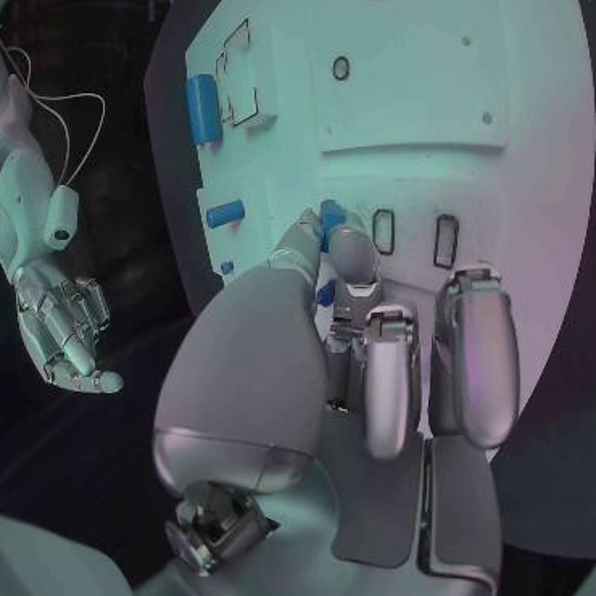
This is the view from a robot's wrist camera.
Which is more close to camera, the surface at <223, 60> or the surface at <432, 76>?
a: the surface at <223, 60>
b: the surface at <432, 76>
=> b
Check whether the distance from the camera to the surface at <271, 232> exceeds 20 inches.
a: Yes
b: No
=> b
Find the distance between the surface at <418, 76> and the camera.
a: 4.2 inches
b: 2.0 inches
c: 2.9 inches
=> c
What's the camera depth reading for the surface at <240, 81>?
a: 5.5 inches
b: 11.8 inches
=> a
